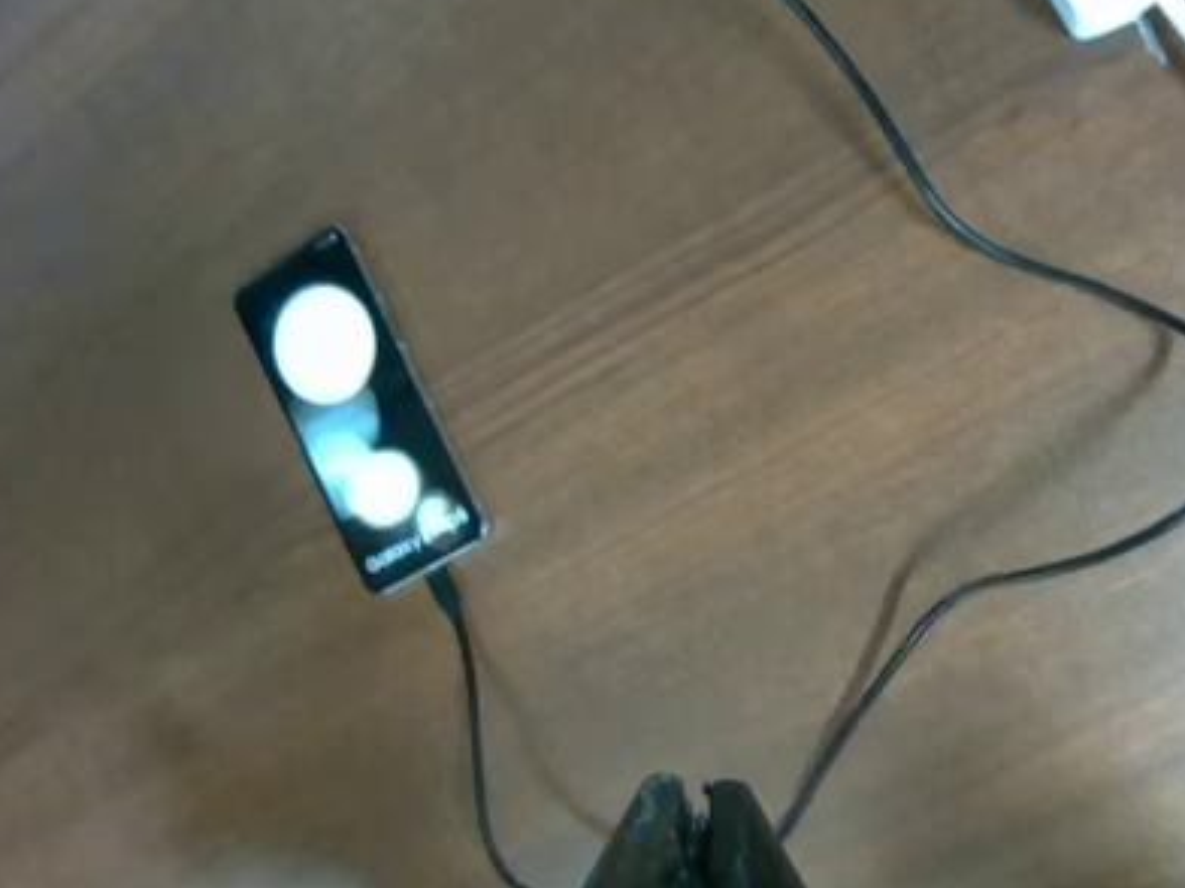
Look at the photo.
The phone is how far from the camera, in millimeters? Tell me briefly.
Answer:
The phone is at a depth of 460 millimeters.
Give me a length estimate for the phone. Give it in millimeters. Tell me briefly.
Answer:
The actual length of the phone is close to 165 millimeters.
